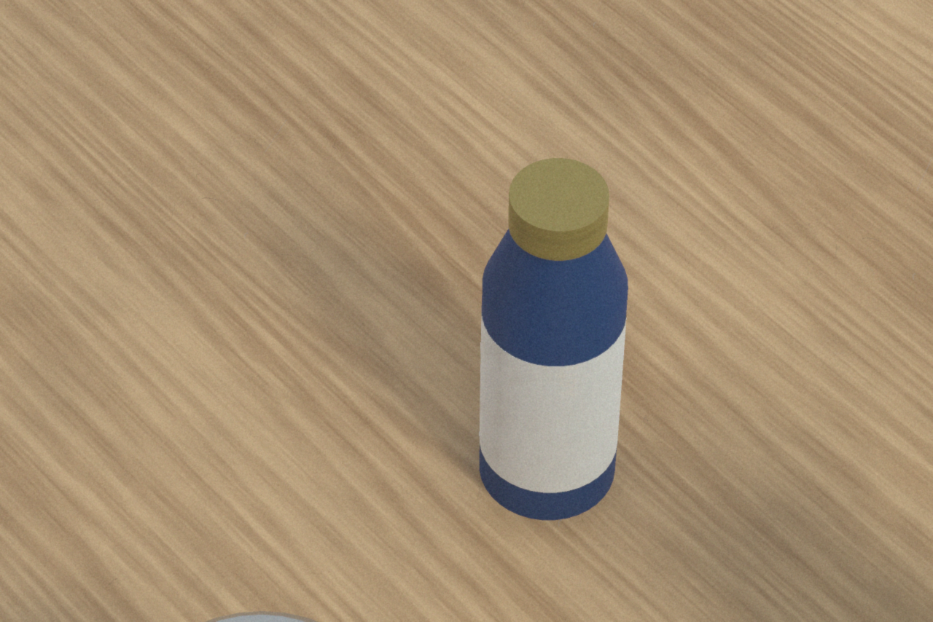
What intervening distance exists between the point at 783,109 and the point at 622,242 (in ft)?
0.297

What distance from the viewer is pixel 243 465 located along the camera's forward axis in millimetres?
996

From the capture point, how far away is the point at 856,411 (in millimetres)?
1013

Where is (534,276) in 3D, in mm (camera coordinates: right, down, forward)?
(20, -10, 904)

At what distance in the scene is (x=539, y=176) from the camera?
0.901 metres

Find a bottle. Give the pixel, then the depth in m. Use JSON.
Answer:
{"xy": [552, 346], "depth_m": 0.915}

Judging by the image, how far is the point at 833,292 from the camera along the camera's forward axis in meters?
1.047

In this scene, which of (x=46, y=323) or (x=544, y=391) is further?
(x=46, y=323)

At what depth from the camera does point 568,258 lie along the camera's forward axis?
0.897 meters

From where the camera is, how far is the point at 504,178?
1082mm

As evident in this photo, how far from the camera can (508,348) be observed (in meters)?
0.924

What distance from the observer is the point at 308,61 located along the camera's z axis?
1121 millimetres

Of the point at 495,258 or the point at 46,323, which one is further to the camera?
the point at 46,323

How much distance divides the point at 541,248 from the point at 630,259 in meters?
0.166

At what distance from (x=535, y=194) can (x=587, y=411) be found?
83 millimetres

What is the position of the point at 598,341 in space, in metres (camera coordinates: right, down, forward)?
(0.040, 0.009, 0.920)

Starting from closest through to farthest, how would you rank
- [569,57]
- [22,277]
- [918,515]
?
[918,515] → [22,277] → [569,57]

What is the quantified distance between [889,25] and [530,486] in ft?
0.893
